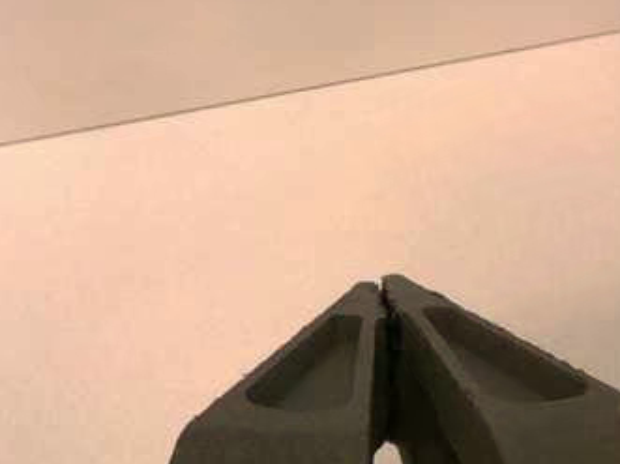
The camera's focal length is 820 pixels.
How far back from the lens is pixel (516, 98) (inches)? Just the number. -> 26.5
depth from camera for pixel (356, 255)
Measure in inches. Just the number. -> 22.9
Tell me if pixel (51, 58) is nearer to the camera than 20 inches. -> No
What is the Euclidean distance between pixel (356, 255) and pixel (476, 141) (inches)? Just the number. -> 5.8
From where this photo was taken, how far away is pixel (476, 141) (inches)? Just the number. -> 25.4
